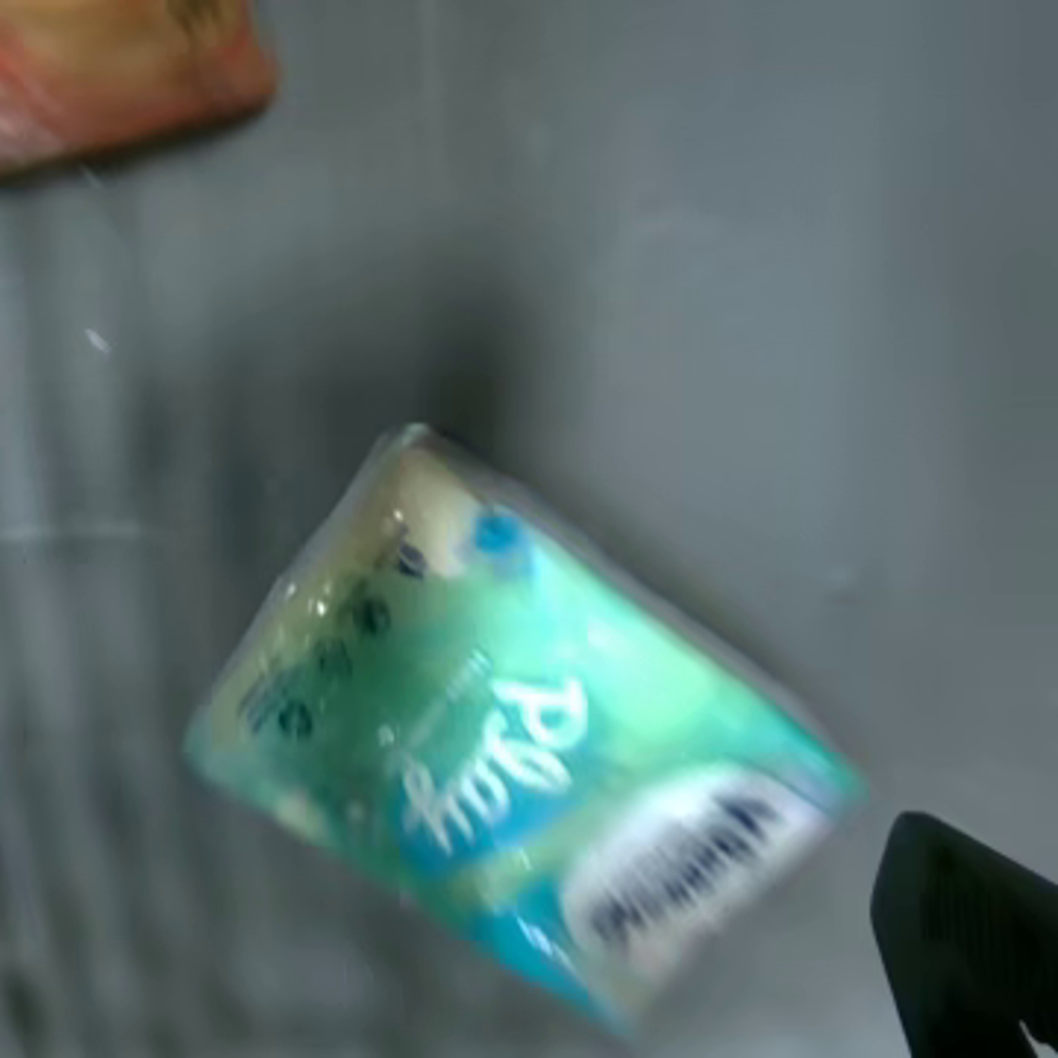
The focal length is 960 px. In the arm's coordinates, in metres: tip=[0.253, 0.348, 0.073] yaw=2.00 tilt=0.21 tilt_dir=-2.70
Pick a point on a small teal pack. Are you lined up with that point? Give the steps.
Small teal pack: at (480, 718)
Where the gripper would land: (396, 669)
Gap right in the image ≈ 0.012 m
Gap up in the image ≈ 0.001 m
Image right, in the arm's axes = (cos(yaw), sin(yaw)) = (cos(2.00), sin(2.00)) = (-0.416, 0.909)
Image up, in the arm's axes = (-sin(yaw), cos(yaw)) = (-0.909, -0.416)
Move = gap right × image right + gap up × image up = 0.012 × (-0.416, 0.909) + 0.001 × (-0.909, -0.416) = (-0.006, 0.010) m
New position = tip + move = (0.253, 0.348) + (-0.006, 0.010) = (0.247, 0.358) m
Distance to move = √((-0.006)² + 0.010²) = 0.012 m
Lined up (within 0.02 m)? 0.012 < 0.02, so yes
